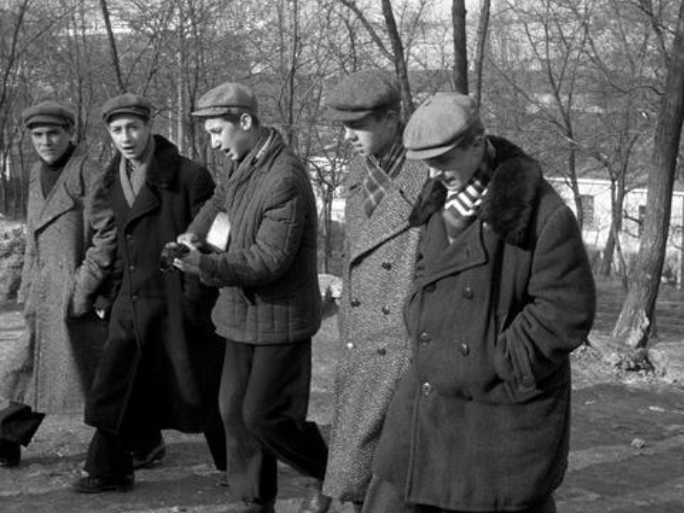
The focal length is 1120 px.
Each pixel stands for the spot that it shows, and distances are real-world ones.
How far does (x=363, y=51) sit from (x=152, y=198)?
61.7ft

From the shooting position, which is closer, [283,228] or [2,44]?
[283,228]

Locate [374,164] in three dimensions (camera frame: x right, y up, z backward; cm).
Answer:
(12, 34, -407)

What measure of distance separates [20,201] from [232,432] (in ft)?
114

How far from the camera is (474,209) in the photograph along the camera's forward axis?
3.24 metres

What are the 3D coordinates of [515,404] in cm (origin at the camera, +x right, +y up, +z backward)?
(49, -42, -319)

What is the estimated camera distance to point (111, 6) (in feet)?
77.5

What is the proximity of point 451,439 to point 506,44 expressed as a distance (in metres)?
24.3

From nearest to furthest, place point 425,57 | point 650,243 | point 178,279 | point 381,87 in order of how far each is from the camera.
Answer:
point 381,87
point 178,279
point 650,243
point 425,57

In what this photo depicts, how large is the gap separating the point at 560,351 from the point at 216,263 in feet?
4.98

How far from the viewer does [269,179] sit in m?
4.27

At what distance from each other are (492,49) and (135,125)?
23.0m

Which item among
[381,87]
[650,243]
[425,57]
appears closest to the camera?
[381,87]

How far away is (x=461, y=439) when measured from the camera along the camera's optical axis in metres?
3.23

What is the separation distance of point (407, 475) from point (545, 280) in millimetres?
717

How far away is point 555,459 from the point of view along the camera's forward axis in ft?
10.6

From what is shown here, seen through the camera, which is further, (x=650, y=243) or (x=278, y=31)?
(x=278, y=31)

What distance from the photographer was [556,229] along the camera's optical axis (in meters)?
3.10

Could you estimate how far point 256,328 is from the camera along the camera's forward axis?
4.28m

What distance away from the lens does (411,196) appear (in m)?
3.95

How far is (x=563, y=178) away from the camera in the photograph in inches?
1214

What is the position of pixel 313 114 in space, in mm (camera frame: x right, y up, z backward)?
(-619, 3058, -24047)

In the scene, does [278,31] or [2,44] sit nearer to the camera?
[278,31]
